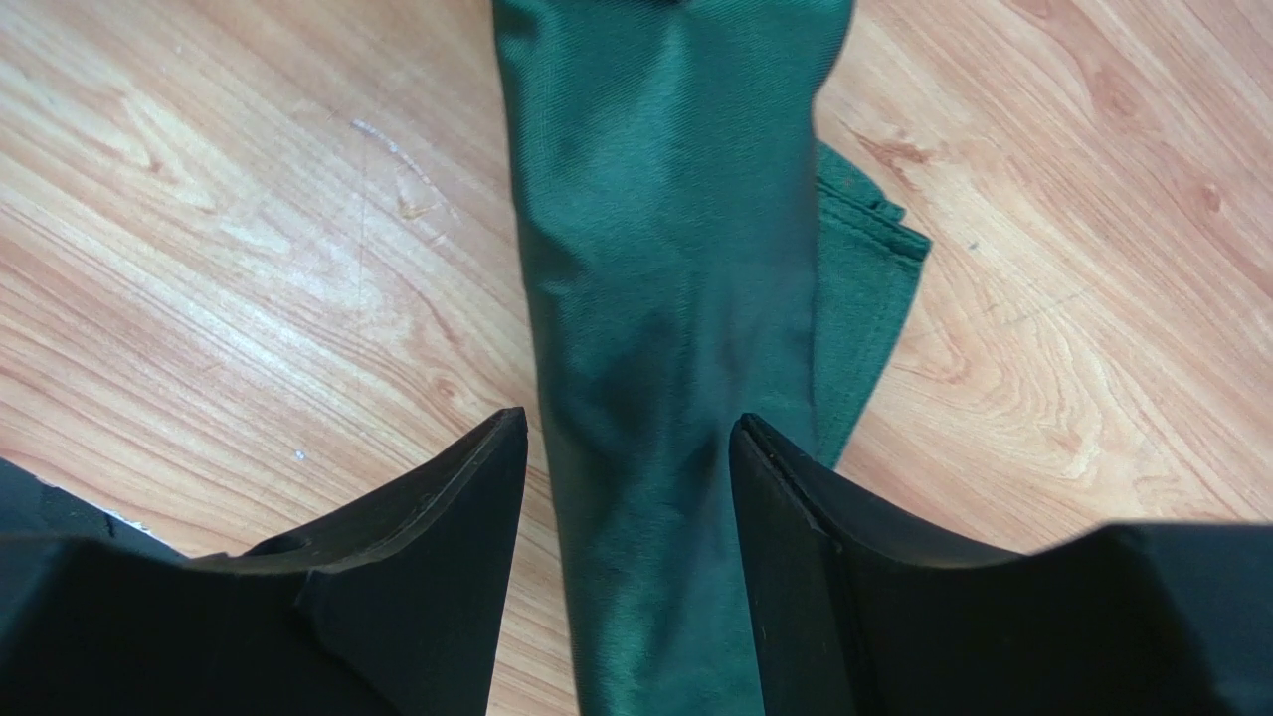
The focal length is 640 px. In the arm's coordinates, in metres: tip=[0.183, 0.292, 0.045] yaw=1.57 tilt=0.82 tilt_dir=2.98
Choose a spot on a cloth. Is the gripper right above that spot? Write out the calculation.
Cloth: at (722, 260)
Spot straight below the gripper: (623, 425)
Gap right in the picture ≈ 0.025 m
Gap up in the picture ≈ 0.039 m
Picture right, in the arm's axes = (cos(yaw), sin(yaw)) = (cos(1.57), sin(1.57)) = (0.001, 1.000)
Picture up, in the arm's axes = (-sin(yaw), cos(yaw)) = (-1.000, 0.001)
Move = gap right * picture right + gap up * picture up = 0.025 * (0.001, 1.000) + 0.039 * (-1.000, 0.001) = (-0.039, 0.025) m
Goal = tip + move = (0.183, 0.292) + (-0.039, 0.025) = (0.144, 0.317) m
Distance to move = sqrt((-0.039)^2 + 0.025^2) = 0.046 m
Lined up (within 0.02 m)? 0.046 >= 0.02, so no
